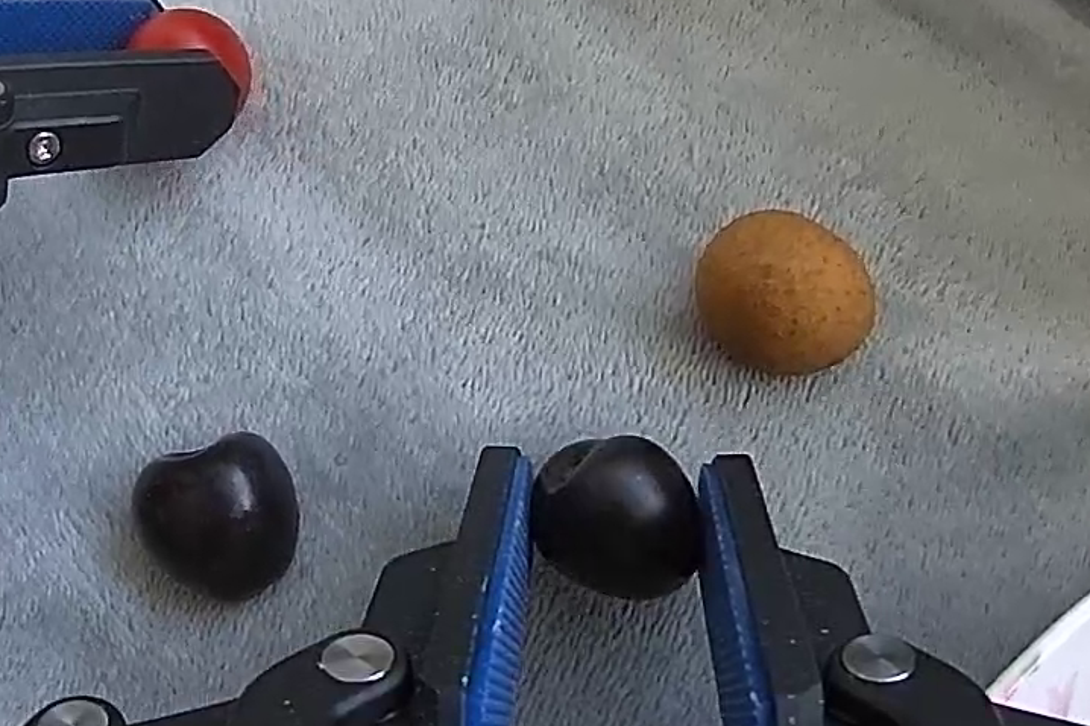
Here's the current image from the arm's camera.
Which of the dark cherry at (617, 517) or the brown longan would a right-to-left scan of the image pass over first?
The brown longan.
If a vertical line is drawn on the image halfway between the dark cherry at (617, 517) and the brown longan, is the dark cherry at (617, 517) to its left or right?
Left.
